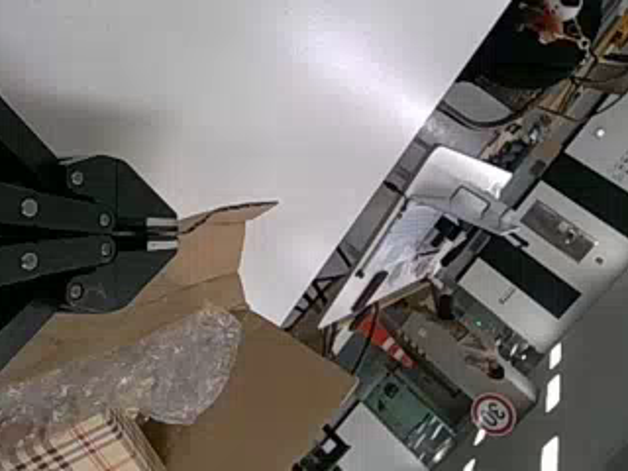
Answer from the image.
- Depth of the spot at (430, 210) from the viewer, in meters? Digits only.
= 1.215
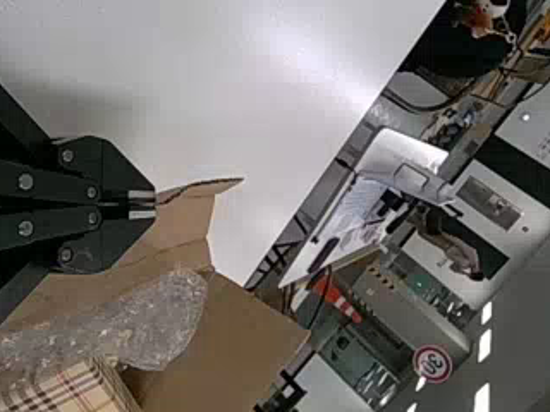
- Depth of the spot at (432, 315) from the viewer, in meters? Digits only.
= 7.438
